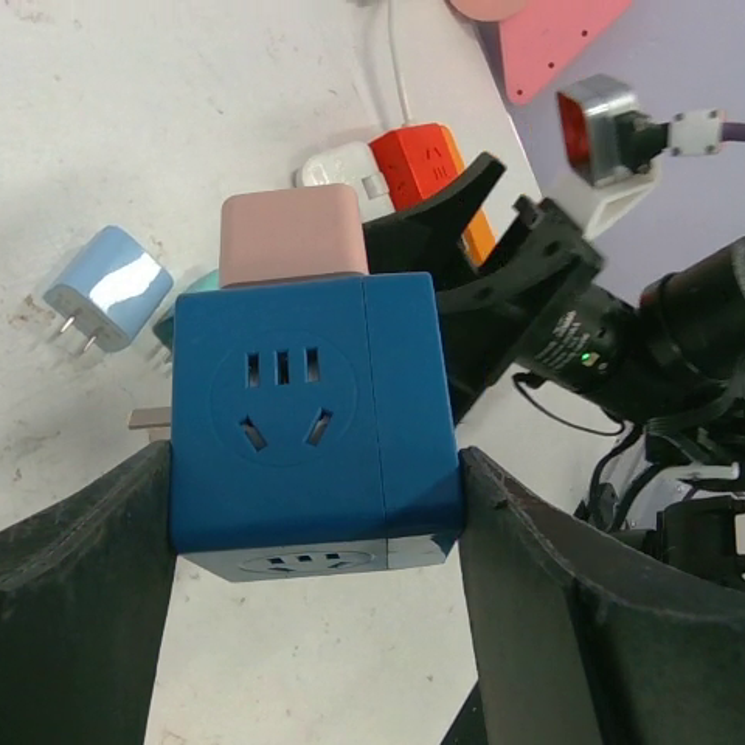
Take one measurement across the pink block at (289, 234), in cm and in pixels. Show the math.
Actual size ~ 3.8 cm
Endpoints: (221, 241), (360, 227)
Size in pixels = sqrt((360 - 221)**2 + (241 - 227)**2) = 140 px
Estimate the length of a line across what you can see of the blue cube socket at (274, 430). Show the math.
Actual size ~ 5.7 cm
Endpoints: (172, 438), (450, 417)
Size in pixels = sqrt((450 - 172)**2 + (438 - 417)**2) = 279 px
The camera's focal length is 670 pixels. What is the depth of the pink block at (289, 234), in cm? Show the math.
Depth = focal length * actual size / size in pixels = 670 * 3.8 / 140 = 18.2 cm
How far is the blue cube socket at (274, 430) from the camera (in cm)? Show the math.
Depth = focal length * actual size / size in pixels = 670 * 5.7 / 279 = 13.7 cm
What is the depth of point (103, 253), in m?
0.308
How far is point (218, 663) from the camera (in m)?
0.334
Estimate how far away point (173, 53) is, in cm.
39.8
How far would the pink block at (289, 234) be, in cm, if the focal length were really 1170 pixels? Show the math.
Depth = focal length * actual size / size in pixels = 1170 * 3.8 / 140 = 31.8 cm
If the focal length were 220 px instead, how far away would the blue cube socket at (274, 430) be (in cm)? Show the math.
Depth = focal length * actual size / size in pixels = 220 * 5.7 / 279 = 4.5 cm
